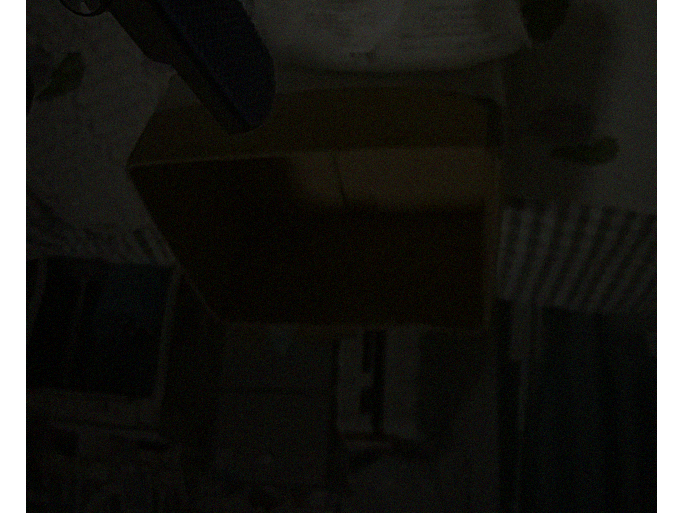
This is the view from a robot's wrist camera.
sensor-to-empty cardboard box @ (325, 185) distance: 49.3 centimetres
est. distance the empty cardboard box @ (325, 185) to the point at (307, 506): 178.8 centimetres
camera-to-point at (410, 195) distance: 48.4 centimetres
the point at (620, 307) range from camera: 59.1 centimetres
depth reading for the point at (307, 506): 201.8 centimetres
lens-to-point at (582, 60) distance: 33.9 centimetres
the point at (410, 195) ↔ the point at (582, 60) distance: 18.6 centimetres
